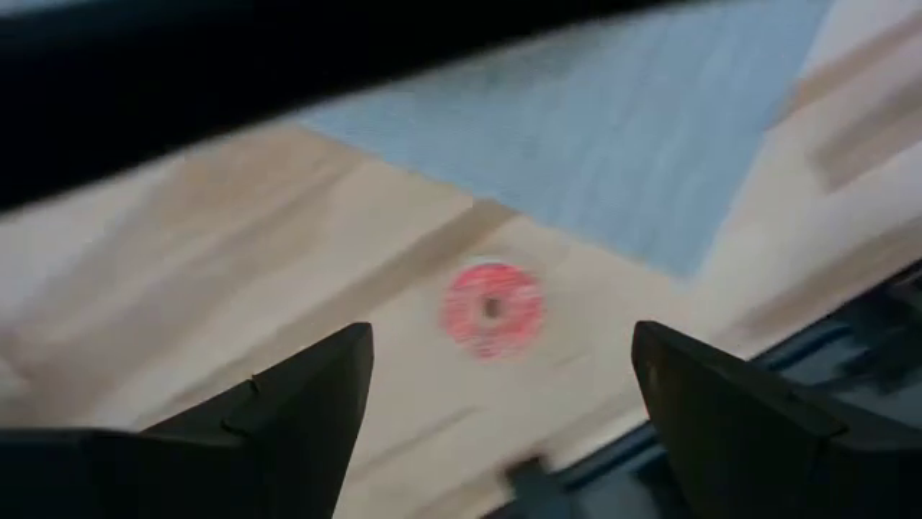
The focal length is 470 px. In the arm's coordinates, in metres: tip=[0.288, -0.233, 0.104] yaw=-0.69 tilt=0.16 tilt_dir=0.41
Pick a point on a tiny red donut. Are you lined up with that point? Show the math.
Tiny red donut: pixel (493, 306)
Going straight down, the gripper lands at: (468, 253)
Gap right in the image ≈ 0.010 m
Gap up in the image ≈ -0.022 m
Image right, in the arm's axes = (cos(yaw), sin(yaw)) = (cos(-0.69), sin(-0.69)) = (0.771, -0.637)
Image up, in the arm's axes = (-sin(yaw), cos(yaw)) = (0.637, 0.771)
Move = gap right × image right + gap up × image up = 0.010 × (0.771, -0.637) + (-0.022) × (0.637, 0.771) = (-0.006, -0.023) m
Target = tip + move = (0.288, -0.233) + (-0.006, -0.023) = (0.282, -0.256) m
Distance to move = √((-0.006)² + (-0.023)²) = 0.024 m
Lined up (within 0.02 m)? 0.024 ≥ 0.02, so no
